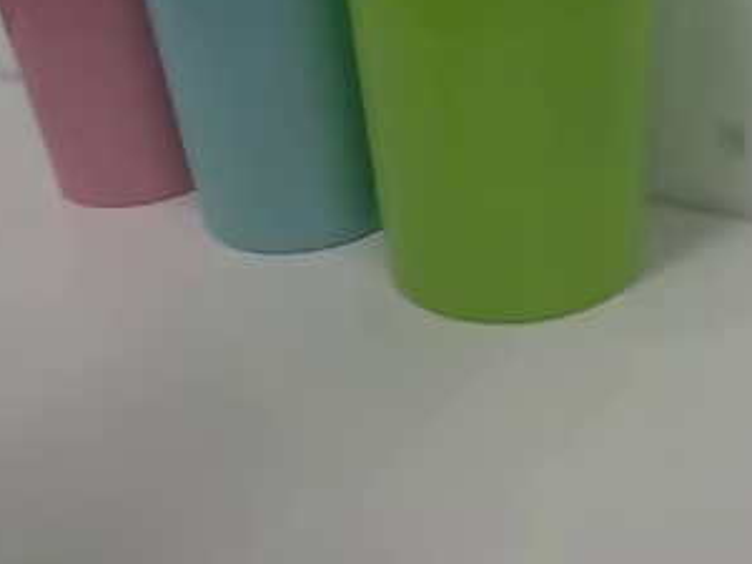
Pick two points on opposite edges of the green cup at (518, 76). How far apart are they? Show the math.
Actual size ≈ 14.2 cm
Endpoints: (366, 102), (650, 54)
Apparent size = √((650 − 366)² + (102 − 54)²) = 288 px
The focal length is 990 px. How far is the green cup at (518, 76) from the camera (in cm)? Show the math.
Distance = focal length × actual size / apparent size = 990 × 14.2 / 288 = 48.8 cm
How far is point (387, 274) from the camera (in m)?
0.602
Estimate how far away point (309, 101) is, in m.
0.583
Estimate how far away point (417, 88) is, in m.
0.481
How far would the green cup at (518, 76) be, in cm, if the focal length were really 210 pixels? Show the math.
Distance = focal length × actual size / apparent size = 210 × 14.2 / 288 = 10.4 cm
